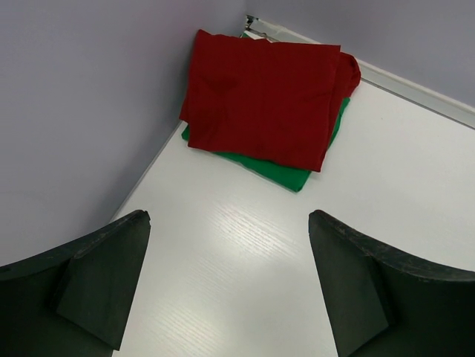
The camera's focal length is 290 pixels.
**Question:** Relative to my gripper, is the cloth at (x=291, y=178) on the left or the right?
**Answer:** right

